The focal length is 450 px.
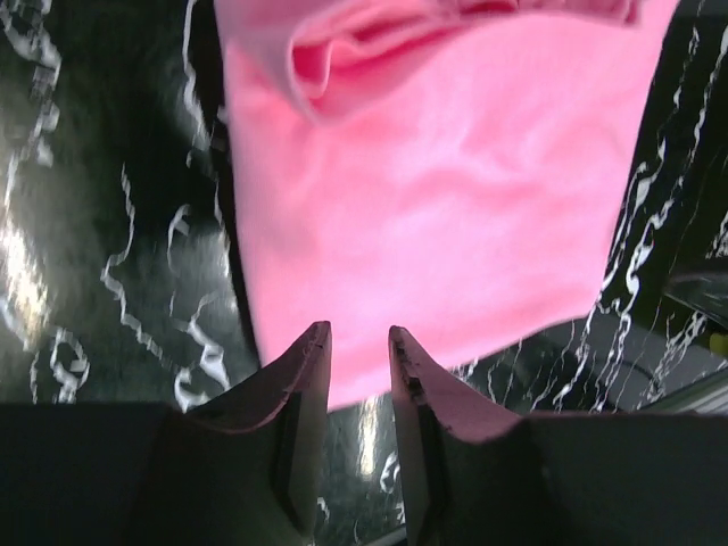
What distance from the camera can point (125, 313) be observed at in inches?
7.01

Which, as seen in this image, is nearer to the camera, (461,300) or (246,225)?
(246,225)

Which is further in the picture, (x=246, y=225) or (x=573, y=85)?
(x=573, y=85)

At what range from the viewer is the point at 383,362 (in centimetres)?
23.6

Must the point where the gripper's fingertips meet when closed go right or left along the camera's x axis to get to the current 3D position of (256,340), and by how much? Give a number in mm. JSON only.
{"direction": "left", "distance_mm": 48}

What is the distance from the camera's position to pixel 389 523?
34.2 centimetres

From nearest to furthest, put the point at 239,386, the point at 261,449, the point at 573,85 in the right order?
the point at 261,449, the point at 239,386, the point at 573,85

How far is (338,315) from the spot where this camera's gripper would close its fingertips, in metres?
0.06

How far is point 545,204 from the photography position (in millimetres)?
253

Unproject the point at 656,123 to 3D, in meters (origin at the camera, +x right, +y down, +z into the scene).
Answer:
(0.192, -0.101, 0.289)

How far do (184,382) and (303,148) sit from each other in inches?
4.73

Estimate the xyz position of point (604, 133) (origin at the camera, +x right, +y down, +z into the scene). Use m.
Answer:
(0.132, -0.079, 0.243)

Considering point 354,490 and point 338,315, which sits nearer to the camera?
point 338,315

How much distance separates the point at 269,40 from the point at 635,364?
17.69 inches

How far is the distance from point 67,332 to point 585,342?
1.173 feet

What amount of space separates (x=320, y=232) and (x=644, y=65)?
19.4cm

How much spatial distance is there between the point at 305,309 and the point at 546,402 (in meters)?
0.27

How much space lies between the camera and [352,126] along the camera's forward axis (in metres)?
0.17

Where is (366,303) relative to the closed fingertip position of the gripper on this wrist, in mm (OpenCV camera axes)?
(2, -7, 67)

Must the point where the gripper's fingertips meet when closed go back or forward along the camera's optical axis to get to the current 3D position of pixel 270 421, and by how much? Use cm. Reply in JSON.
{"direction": "back", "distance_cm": 8.2}

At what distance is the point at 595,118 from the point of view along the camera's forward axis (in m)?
0.23

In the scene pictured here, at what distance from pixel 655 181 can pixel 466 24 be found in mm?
231

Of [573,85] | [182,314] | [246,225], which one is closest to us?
[246,225]

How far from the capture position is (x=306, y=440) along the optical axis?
0.09 meters

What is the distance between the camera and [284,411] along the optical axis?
0.08 metres

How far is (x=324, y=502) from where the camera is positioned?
0.956ft

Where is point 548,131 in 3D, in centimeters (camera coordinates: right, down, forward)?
(9.3, -7.4, 22.3)
